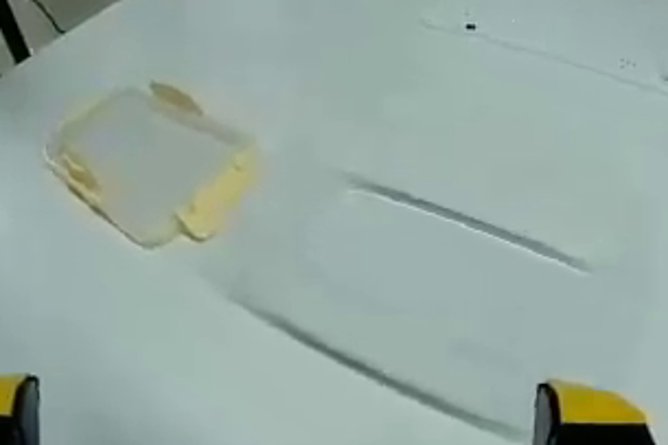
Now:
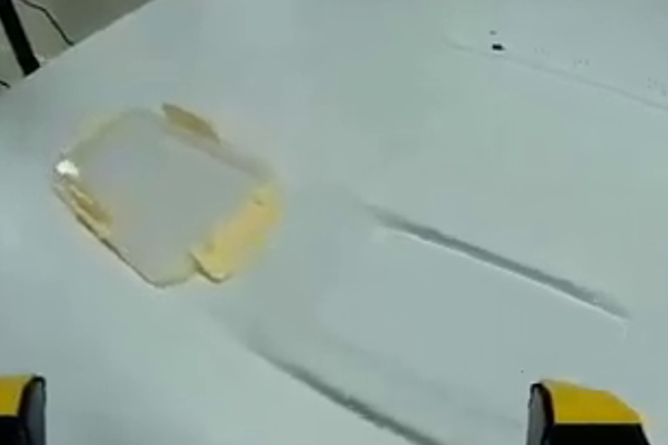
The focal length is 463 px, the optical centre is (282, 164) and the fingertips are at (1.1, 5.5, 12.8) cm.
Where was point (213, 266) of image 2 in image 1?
[196, 226]
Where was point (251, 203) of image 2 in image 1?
[231, 169]
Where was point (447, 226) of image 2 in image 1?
[418, 189]
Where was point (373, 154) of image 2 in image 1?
[348, 125]
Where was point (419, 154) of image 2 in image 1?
[392, 125]
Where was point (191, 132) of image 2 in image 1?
[177, 108]
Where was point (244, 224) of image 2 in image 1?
[224, 188]
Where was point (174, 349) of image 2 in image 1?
[160, 303]
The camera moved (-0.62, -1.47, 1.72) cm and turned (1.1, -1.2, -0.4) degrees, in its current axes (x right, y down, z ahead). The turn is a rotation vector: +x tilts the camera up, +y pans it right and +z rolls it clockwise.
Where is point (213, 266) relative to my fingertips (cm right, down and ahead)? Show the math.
Same point in image 1: (196, 226)
Lens distortion: small
With the camera's turn undone = (196, 226) rotated by (-1.1, 1.2, 0.4) degrees = (205, 234)
Disparity in y = 234 − 266 = -32 px
Pixels from centre = 234 − 164 = 70 px
Depth = (focal length × move down − pixels from centre × move ahead) ÷ disparity = (463 × (-1.47) − 70 × 1.72) ÷ (-32) = (-680.61 − 120.4) ÷ (-32) = -801.01 ÷ (-32) = 25.0 cm
Right of the camera = (x − centre x) × depth ÷ focal length = (213 − 282) × 25.0 ÷ 463 = -3.7 cm
Down from the camera = (y − centre y) × depth ÷ focal length = (266 − 164) × 25.0 ÷ 463 = 5.5 cm
From the fingertips = (right, down, depth) − fingertips = (-3.7, 5.5, 25.0) − (1.1, 5.5, 12.8) = (-4.8, 0.0, 12.2) cm
Between the fingers? no
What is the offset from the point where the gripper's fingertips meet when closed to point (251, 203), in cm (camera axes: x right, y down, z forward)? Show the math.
Same point in image 1: (231, 169)
Lens distortion: small
With the camera's turn undone = (231, 169) rotated by (-1.1, 1.2, 0.4) degrees = (241, 178)
Disparity in y = 178 − 203 = -25 px
Pixels from centre = 178 − 164 = 14 px
Depth = (focal length × move down − pixels from centre × move ahead) ÷ disparity = (463 × (-1.47) − 14 × 1.72) ÷ (-25) = (-680.61 − 24.08) ÷ (-25) = -704.69 ÷ (-25) = 28.2 cm
Right of the camera = (x − centre x) × depth ÷ focal length = (251 − 282) × 28.2 ÷ 463 = -1.9 cm
Down from the camera = (y − centre y) × depth ÷ focal length = (203 − 164) × 28.2 ÷ 463 = 2.4 cm
From the fingertips = (right, down, depth) − fingertips = (-1.9, 2.4, 28.2) − (1.1, 5.5, 12.8) = (-3.0, -3.1, 15.4) cm
Between the fingers? no
